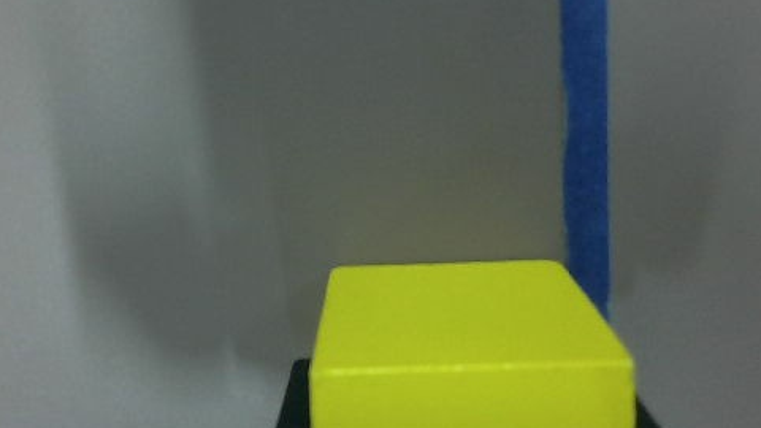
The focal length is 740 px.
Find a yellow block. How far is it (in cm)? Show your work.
Position in the image: (474, 384)
Edge pixels: (311, 385), (633, 385)
Size in the image = 633 - 311 = 322 px
Physical size ≈ 4.9 cm
Distance from the camera = focal length · physical size / size in the image = 740 · 4.9 / 322 = 11.3 cm
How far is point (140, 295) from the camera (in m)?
0.159
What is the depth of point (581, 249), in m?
0.163
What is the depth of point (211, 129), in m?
0.155
